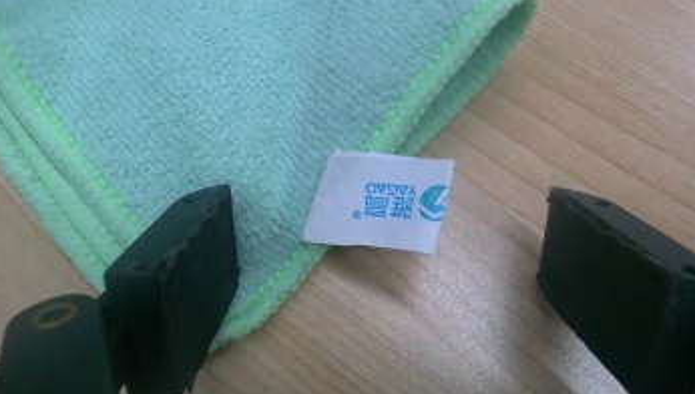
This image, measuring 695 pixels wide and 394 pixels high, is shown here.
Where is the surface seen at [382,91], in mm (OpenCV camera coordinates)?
(8, -23, 95)

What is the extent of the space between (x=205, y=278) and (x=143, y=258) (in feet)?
0.04

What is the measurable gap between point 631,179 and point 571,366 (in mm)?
52

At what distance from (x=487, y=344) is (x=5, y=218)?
0.419ft

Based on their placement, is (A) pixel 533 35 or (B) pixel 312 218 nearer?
(B) pixel 312 218

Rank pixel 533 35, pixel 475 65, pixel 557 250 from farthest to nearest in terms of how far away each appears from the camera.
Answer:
pixel 533 35, pixel 475 65, pixel 557 250

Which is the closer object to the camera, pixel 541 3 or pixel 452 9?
pixel 452 9

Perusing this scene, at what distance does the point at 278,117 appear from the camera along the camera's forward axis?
0.329ft

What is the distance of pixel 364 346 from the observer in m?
0.10

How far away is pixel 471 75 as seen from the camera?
112 millimetres

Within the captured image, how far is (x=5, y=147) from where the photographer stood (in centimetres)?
12.0

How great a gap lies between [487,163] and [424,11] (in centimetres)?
4.3

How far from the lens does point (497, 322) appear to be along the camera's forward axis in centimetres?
10.1

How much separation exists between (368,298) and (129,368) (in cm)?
5.5

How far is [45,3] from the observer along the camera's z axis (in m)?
0.12

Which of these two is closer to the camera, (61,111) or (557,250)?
(557,250)

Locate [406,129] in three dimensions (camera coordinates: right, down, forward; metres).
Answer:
(0.013, -0.014, 0.093)

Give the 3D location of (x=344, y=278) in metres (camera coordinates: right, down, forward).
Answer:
(-0.001, 0.020, 0.107)

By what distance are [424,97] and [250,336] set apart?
0.07 meters

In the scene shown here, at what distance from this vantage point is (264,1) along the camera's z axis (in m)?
0.11

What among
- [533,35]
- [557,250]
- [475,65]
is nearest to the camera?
[557,250]

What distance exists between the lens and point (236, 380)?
9.9 centimetres

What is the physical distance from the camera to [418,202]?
0.289ft
